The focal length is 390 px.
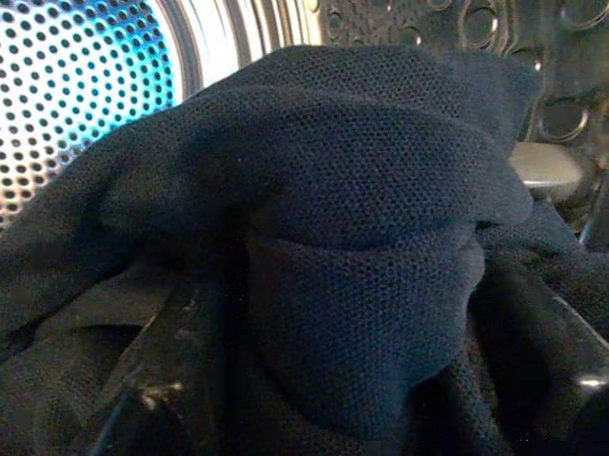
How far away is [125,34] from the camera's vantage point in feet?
1.299

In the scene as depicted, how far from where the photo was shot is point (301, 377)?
6.1 centimetres

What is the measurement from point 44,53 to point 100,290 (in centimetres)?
38.9

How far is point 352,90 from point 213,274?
0.045 meters

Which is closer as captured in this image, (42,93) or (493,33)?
(493,33)

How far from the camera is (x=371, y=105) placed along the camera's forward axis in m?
0.058

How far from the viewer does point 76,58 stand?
385 millimetres

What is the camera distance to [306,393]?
61mm

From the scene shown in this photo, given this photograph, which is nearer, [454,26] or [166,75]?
[454,26]

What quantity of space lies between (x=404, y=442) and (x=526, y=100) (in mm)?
78

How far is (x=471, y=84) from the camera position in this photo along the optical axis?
0.066 m

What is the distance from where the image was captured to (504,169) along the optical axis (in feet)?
0.213

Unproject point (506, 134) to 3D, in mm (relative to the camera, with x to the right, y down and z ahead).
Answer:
(39, -18, 75)

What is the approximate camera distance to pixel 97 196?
0.077 meters

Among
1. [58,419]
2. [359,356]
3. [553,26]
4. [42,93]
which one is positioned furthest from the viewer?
[42,93]

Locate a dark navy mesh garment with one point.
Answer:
(362,246)

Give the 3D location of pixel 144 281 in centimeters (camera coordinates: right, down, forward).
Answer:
(-3.9, 1.3, 9.2)

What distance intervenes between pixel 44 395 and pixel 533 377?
0.096 meters
